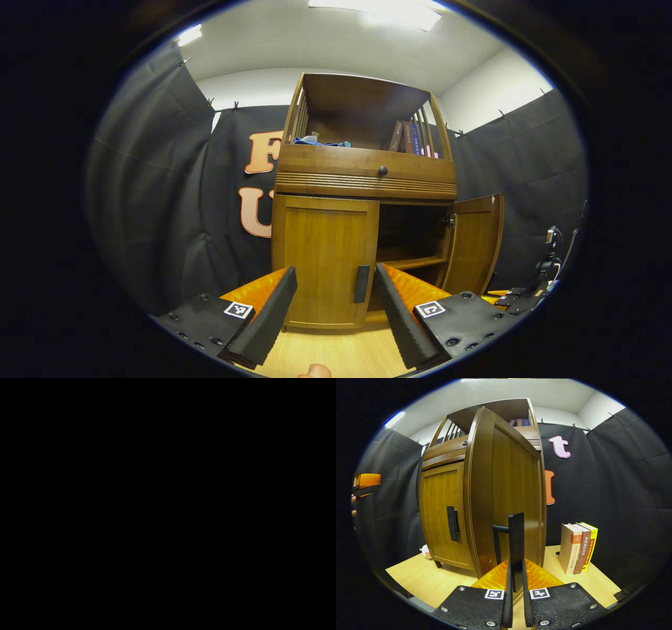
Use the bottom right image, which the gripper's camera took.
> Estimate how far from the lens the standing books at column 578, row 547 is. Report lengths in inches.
14.8in or so.
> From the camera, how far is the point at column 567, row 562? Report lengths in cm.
Around 41.3cm.
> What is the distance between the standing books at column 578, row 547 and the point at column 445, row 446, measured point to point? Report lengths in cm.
I'd say 79.6cm.
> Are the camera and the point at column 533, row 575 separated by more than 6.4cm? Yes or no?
Yes.
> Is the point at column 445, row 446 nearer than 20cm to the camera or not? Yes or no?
No.
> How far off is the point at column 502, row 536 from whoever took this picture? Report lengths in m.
It's about 0.170m away.
